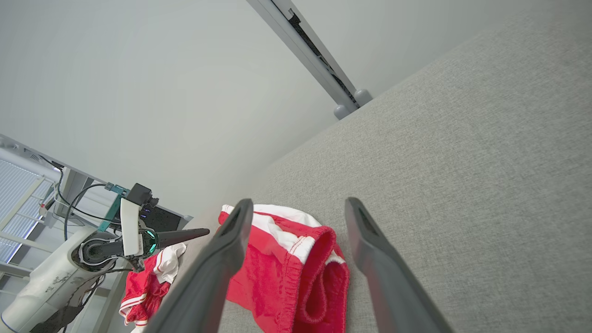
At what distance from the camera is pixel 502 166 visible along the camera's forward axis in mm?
185

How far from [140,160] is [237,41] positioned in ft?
2.058

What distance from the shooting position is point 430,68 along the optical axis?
0.326 metres

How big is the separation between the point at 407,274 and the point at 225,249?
58 millimetres

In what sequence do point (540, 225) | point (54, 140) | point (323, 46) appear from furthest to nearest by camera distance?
point (54, 140), point (323, 46), point (540, 225)

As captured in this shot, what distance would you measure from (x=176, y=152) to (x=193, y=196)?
0.277 meters

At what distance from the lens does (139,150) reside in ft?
2.780

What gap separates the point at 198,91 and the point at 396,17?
550 millimetres

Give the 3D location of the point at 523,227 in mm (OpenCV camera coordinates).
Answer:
(162, 44, 154)

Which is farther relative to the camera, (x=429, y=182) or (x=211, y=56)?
(x=211, y=56)

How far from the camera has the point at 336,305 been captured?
20.2cm

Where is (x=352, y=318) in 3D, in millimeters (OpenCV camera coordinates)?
(52, 137, 201)

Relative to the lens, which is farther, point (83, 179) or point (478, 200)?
point (83, 179)

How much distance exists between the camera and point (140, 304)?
498mm

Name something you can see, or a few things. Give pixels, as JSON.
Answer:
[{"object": "garment", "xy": [286, 273]}]

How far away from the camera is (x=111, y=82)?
0.654m

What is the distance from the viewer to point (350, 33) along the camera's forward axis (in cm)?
54.0

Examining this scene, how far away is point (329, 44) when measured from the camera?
562 millimetres
